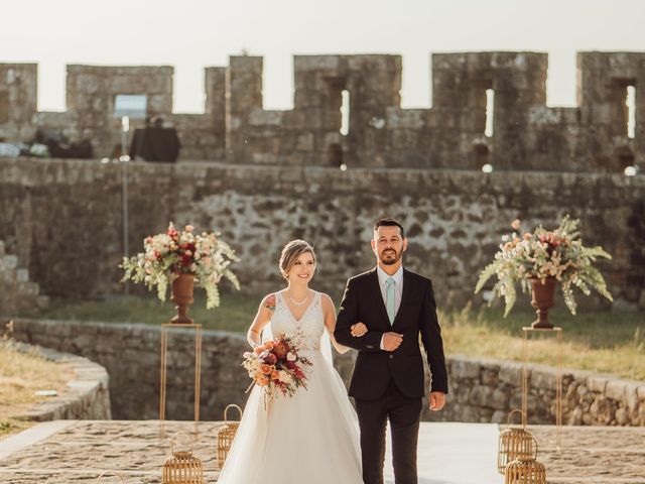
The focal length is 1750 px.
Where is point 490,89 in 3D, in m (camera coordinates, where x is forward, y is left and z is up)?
(26.80, -2.57, 2.34)

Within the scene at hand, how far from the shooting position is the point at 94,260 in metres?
27.0

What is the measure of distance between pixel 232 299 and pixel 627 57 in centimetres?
685

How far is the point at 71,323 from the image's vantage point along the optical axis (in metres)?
24.5

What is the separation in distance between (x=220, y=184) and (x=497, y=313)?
4953 mm

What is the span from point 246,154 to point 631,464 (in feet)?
46.8

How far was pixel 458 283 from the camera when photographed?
25.8 metres

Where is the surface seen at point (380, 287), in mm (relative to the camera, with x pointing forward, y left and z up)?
(10969, -363, -287)

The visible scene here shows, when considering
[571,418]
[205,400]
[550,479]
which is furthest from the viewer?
[205,400]

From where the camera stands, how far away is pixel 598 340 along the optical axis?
70.5 ft

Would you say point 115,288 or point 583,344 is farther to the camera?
point 115,288

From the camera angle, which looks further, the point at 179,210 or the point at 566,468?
the point at 179,210

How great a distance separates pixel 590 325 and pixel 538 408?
13.3 ft

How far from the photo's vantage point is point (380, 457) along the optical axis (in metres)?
10.9

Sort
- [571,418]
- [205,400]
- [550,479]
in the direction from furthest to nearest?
[205,400] > [571,418] > [550,479]

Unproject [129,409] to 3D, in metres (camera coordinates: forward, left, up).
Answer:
(24.17, 2.66, -2.32)

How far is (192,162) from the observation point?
28.5 m

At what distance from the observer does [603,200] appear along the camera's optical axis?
2539 cm

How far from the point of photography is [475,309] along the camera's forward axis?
2536 cm

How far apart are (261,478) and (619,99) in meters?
16.1

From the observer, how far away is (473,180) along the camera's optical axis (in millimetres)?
25922

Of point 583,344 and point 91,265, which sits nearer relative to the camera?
point 583,344

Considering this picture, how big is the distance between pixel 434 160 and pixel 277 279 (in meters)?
3.00
